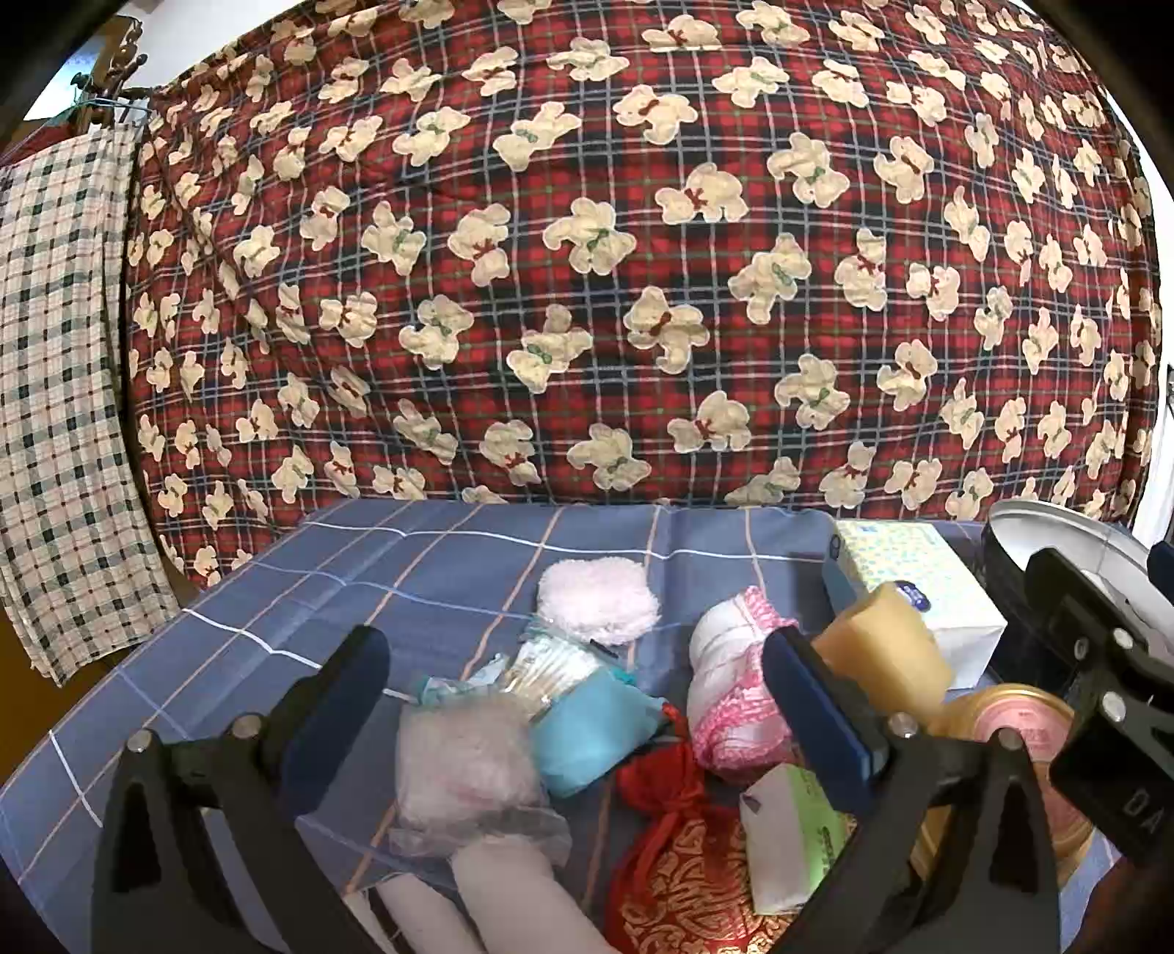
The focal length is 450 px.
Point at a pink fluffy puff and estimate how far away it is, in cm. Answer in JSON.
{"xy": [599, 599], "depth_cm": 25.7}
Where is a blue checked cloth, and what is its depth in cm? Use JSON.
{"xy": [412, 558], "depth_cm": 35.9}
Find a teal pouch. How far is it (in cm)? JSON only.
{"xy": [588, 734], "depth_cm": 17.1}
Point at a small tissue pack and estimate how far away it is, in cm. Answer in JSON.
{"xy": [789, 837], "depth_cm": 8.9}
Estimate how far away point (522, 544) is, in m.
0.377
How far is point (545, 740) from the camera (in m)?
0.163
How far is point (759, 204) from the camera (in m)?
0.291
